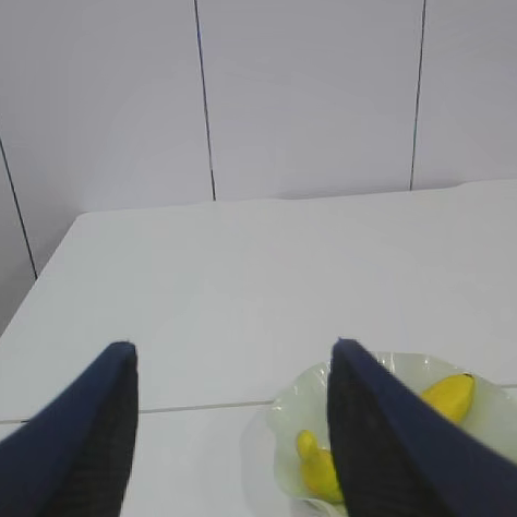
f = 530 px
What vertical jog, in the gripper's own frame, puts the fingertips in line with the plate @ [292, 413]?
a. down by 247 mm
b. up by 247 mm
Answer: a
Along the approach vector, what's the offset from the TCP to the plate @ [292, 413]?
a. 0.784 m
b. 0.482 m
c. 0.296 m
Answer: c
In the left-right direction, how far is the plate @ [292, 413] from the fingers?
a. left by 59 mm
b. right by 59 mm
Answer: b
